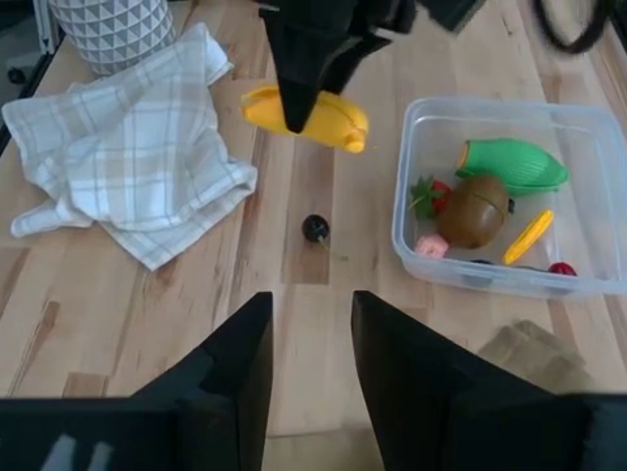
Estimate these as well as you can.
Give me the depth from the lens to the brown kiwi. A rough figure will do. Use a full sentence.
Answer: The brown kiwi has a depth from the camera of 0.34 m.
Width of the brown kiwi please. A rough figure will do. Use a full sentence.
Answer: The brown kiwi has a width of 0.05 m.
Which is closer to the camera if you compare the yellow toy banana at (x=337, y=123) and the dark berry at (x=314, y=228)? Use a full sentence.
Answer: The nearer to the camera, of the yellow toy banana at (x=337, y=123) and the dark berry at (x=314, y=228), is the yellow toy banana.
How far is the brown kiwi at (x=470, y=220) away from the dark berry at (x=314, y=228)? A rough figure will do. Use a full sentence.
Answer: The estimated distance from the dark berry at (x=314, y=228) to the brown kiwi at (x=470, y=220) is 0.13 m.
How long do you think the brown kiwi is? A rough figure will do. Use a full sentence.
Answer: At its longest, the brown kiwi measures roughly 0.07 m.
